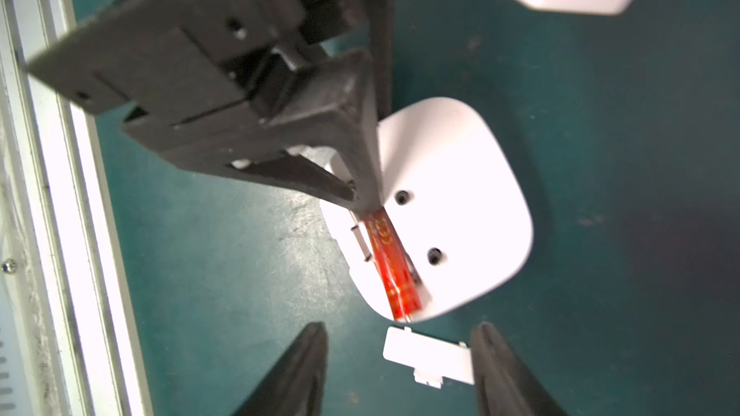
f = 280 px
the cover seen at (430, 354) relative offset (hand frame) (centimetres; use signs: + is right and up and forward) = +2.1, -7.8, +4.9
